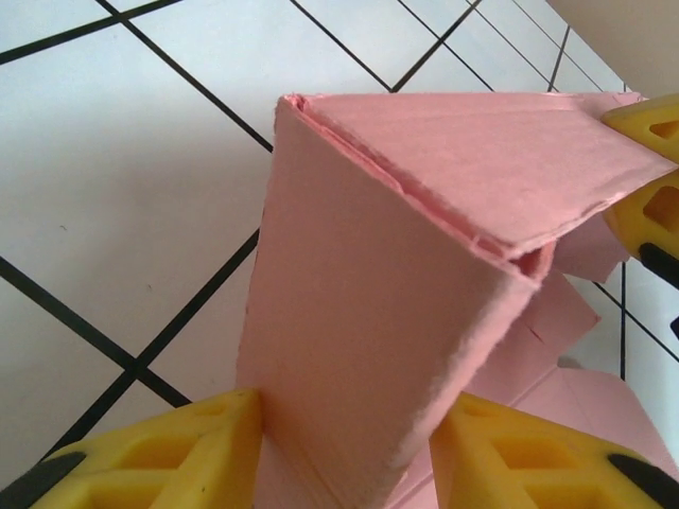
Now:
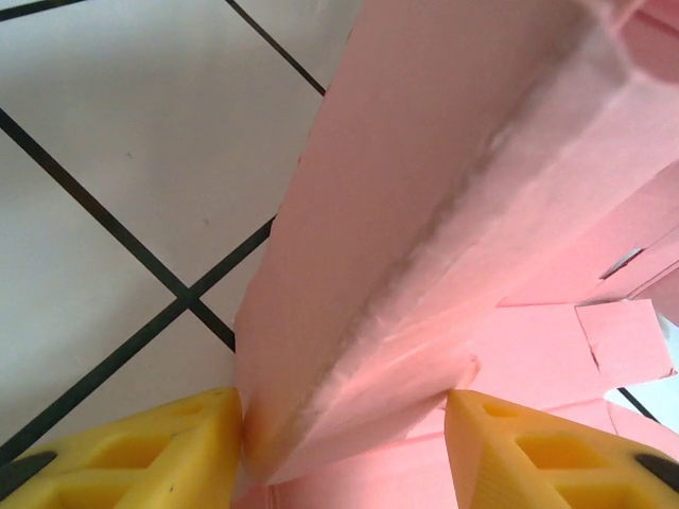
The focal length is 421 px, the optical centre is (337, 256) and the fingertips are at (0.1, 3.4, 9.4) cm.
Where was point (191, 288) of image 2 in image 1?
[138, 359]
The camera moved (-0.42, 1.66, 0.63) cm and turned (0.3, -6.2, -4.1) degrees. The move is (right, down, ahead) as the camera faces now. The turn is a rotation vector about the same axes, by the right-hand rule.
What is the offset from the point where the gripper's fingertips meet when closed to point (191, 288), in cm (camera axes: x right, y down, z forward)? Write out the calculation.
Match in image 1: (138, 359)
Lens distortion: small
With the camera's turn undone = (138, 359) rotated by (-0.3, 6.2, 4.1) degrees = (184, 344)
Disparity in y = 344 - 288 = 56 px
Pixels from centre = 344 - 256 = 88 px
Depth = (focal length × move down - pixels from centre × move ahead) / disparity = (421 × 1.66 - 88 × 0.63) / 56 = (698.86 - 55.44) / 56 = 643.42 / 56 = 11.5 cm
Right of the camera = (x - centre x) × depth / focal length = (191 - 337) × 11.5 / 421 = -4.0 cm
Down from the camera = (y - centre y) × depth / focal length = (288 - 256) × 11.5 / 421 = 0.9 cm
From the fingertips = (right, down, depth) - fingertips = (-4.0, 0.9, 11.5) - (0.1, 3.4, 9.4) = (-4.1, -2.5, 2.1) cm
If I closed now, would that point be between the fingertips? no
